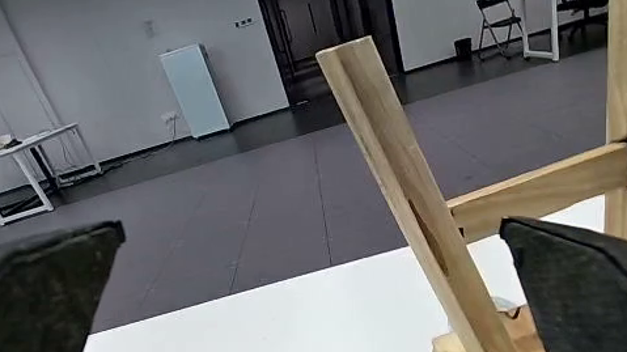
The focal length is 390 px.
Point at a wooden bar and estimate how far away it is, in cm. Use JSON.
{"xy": [550, 189], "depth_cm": 21.1}
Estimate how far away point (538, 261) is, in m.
0.08
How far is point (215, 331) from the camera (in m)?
0.41
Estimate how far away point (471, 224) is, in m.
0.21
